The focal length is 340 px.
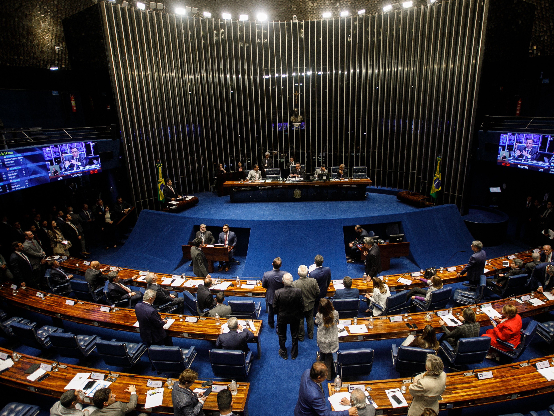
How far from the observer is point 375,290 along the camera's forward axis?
612 centimetres

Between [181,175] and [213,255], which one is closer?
[213,255]

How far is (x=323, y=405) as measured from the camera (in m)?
3.52

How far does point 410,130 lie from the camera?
13.5m

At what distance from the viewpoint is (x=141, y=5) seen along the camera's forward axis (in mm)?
12509

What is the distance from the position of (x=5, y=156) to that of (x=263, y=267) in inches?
266

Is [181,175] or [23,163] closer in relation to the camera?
[23,163]

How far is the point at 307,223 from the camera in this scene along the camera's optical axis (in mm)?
9986

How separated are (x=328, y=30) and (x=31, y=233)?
13.1 meters

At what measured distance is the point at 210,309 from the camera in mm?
6363

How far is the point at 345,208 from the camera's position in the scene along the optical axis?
1153 centimetres

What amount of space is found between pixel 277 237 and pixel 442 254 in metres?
4.83

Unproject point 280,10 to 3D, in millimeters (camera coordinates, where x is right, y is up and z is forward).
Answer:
(180, 8919, 15401)

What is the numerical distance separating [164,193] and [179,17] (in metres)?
6.99

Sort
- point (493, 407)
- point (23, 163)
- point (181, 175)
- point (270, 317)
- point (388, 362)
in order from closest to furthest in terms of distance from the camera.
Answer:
point (493, 407)
point (388, 362)
point (270, 317)
point (23, 163)
point (181, 175)

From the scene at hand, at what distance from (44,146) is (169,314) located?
6.47 meters

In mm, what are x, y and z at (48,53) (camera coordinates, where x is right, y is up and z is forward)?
(-8030, 5416, 12438)

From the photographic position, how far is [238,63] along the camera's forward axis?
587 inches

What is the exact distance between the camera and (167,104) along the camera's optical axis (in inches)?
539

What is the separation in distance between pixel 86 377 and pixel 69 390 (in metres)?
1.12

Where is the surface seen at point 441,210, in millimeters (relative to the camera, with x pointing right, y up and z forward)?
(5315, -103, 10513)

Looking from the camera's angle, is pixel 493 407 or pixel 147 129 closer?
pixel 493 407

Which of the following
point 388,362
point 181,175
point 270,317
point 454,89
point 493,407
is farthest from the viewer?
point 181,175
